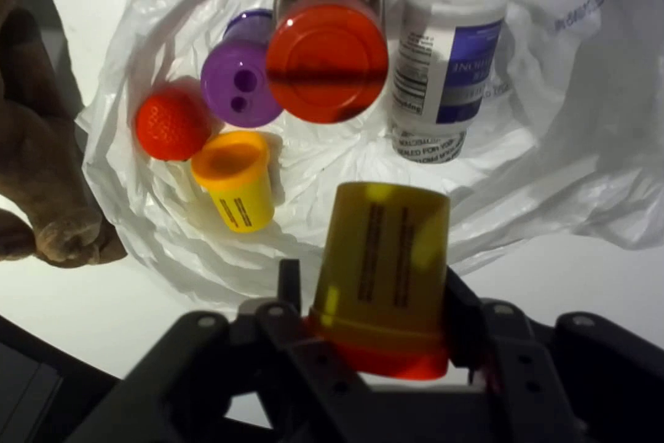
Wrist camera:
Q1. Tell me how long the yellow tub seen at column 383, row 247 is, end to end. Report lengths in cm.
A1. ~5.9 centimetres

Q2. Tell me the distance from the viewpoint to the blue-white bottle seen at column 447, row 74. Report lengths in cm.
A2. ~21.6 centimetres

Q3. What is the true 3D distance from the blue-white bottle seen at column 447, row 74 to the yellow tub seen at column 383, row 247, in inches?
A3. ~4.7 inches

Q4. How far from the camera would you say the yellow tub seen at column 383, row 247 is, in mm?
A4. ~139 millimetres

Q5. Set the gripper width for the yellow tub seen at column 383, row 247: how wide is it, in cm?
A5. ~4.0 centimetres

